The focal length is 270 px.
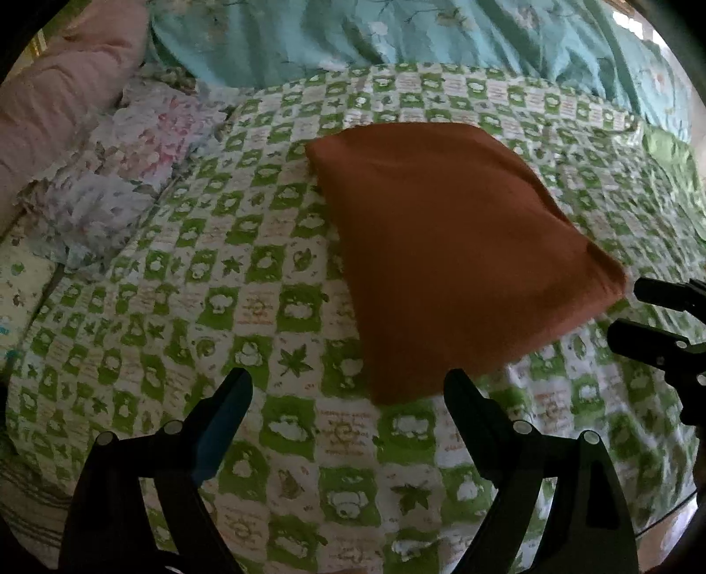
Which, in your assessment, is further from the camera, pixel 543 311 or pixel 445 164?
pixel 445 164

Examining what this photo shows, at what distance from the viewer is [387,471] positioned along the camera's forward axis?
14.7 cm

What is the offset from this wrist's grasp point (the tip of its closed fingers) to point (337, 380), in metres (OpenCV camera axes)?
(-0.007, 0.024, 0.055)

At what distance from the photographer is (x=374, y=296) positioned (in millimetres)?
175

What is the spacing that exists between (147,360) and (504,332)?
30.1 centimetres

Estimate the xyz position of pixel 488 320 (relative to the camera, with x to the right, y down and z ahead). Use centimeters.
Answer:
(9.1, 1.5, 15.8)

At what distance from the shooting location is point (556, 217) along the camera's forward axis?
0.198 metres

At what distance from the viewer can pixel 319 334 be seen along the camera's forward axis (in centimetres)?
20.5

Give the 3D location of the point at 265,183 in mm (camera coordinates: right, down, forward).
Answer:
(-102, -141, 311)

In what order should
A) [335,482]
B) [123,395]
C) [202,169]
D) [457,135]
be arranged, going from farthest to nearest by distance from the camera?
[202,169] → [457,135] → [123,395] → [335,482]

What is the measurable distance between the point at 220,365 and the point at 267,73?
0.507m

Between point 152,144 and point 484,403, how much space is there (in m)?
0.502

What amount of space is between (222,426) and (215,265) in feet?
0.709

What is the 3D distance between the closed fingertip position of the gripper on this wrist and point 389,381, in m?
0.038

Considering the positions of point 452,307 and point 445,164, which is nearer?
point 452,307

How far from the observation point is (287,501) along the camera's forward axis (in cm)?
14.1

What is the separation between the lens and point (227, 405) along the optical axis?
8.7 centimetres

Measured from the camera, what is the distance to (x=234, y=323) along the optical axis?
8.67 inches

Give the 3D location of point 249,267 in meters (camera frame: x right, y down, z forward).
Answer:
(-0.094, -0.028, 0.250)

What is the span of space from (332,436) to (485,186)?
0.241 m

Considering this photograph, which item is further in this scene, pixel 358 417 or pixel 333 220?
pixel 333 220

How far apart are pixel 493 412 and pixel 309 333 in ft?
0.499

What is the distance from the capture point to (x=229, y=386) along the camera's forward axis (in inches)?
3.74

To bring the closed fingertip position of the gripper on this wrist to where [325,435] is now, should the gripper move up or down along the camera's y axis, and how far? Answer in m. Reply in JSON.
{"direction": "down", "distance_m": 0.058}

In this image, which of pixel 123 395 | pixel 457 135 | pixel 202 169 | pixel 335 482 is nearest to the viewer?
pixel 335 482

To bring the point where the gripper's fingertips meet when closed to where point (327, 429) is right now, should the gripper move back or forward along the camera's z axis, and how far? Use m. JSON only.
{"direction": "forward", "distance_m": 0.037}

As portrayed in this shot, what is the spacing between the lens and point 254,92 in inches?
15.39
